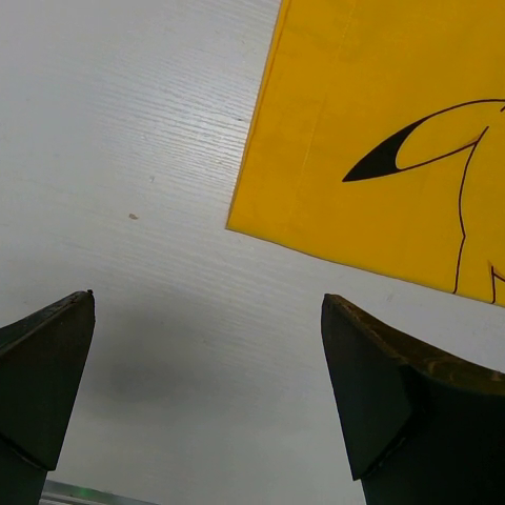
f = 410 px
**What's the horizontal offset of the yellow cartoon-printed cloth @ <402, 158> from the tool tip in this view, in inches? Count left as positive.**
-5.3

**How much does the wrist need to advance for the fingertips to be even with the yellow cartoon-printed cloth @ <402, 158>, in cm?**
16.3

